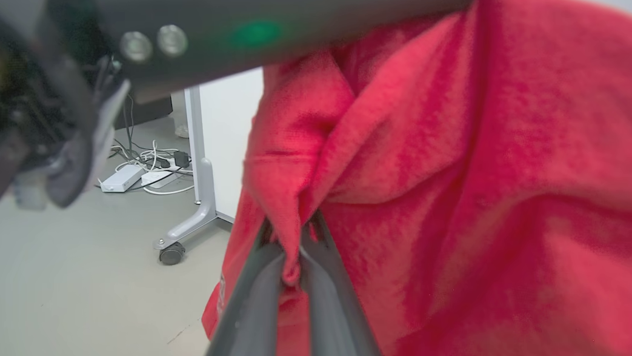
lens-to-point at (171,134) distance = 1674 millimeters.
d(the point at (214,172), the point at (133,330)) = 422 millimeters.
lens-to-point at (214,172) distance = 816 millimeters.
